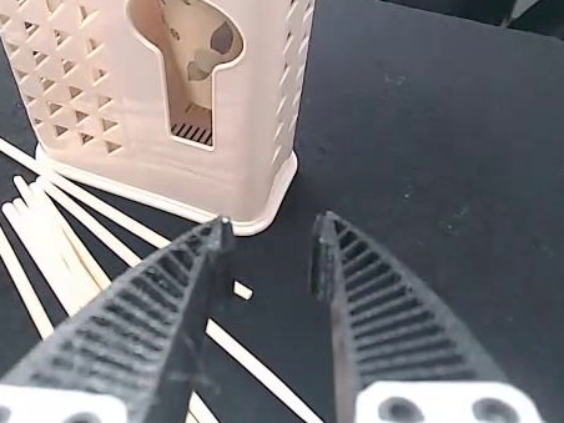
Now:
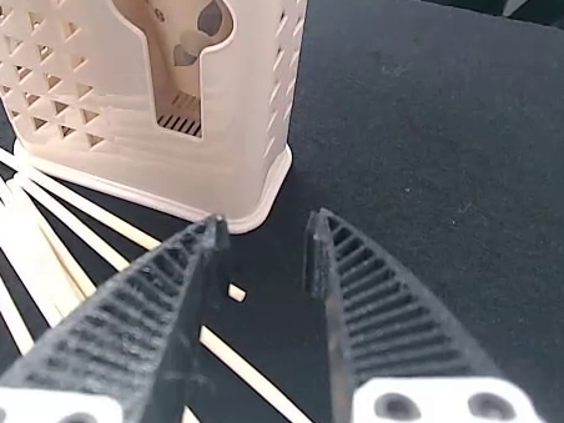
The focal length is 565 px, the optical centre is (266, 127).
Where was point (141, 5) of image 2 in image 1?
[158, 25]
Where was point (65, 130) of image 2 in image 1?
[84, 137]
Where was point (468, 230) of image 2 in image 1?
[464, 234]
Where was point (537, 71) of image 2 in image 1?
[535, 81]
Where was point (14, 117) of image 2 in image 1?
[37, 125]
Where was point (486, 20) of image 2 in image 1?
[487, 30]
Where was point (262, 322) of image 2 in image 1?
[268, 319]
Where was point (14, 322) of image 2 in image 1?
[38, 315]
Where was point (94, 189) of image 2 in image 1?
[110, 191]
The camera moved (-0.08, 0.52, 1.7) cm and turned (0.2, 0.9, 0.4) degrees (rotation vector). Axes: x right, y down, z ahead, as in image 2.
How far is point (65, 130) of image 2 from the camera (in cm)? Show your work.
Match in image 1: (84, 137)
Lens distortion: small
With the camera's turn undone = (84, 137) rotated by (-0.2, -0.9, -0.4) degrees = (74, 140)
Parallax in y = 140 - 130 = 10 px
Pixels from centre = 140 - 127 = 13 px
Depth = (focal length * move down - pixels from centre * move ahead) / parallax = (565 * 0.52 - 13 * 1.7) / 10 = (293.8 - 22.1) / 10 = 271.7 / 10 = 27.2 cm
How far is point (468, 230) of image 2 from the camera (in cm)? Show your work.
Match in image 1: (464, 234)
Lens distortion: small
With the camera's turn undone = (464, 234) rotated by (-0.2, -0.9, -0.4) degrees = (455, 234)
Parallax in x = 455 - 468 = -13 px
Pixels from centre = 455 - 266 = 189 px
Depth = (focal length * move right - pixels from centre * move ahead) / parallax = (565 * (-0.08) - 189 * 1.7) / (-13) = (-45.2 - 321.3) / (-13) = -366.5 / (-13) = 28.2 cm
